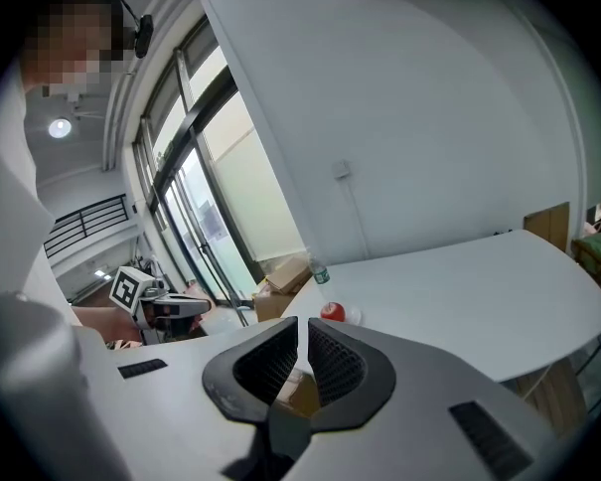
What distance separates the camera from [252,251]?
1.61 m

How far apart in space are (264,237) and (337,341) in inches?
55.95

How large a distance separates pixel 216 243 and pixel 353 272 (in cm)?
178.5

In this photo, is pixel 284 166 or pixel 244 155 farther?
pixel 244 155

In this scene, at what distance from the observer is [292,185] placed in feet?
2.73

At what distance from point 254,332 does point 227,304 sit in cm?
279.0

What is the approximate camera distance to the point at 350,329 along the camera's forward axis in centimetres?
8.3

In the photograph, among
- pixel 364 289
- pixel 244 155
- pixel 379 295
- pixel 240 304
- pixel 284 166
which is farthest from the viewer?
pixel 240 304

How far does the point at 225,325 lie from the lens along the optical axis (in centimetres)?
196.1

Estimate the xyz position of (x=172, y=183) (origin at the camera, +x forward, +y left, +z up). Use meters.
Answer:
(1.812, 1.948, 0.876)

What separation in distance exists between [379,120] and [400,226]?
0.53 m

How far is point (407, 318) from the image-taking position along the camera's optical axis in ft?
1.09

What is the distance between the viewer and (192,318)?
9.56 inches

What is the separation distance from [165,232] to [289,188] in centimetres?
327.1

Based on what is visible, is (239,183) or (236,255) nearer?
(239,183)

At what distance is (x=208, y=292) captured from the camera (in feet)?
8.12

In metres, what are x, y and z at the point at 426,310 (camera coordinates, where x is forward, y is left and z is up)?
(0.318, -0.349, -0.193)

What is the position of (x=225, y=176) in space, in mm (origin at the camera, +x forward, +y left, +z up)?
(1382, 770, 655)

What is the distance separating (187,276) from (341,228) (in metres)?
3.47

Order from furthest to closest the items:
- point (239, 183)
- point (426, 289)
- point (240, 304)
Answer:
point (240, 304)
point (239, 183)
point (426, 289)

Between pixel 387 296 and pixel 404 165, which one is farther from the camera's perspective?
pixel 404 165

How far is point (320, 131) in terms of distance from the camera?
0.67 metres

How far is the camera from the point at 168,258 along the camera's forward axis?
2.71 meters
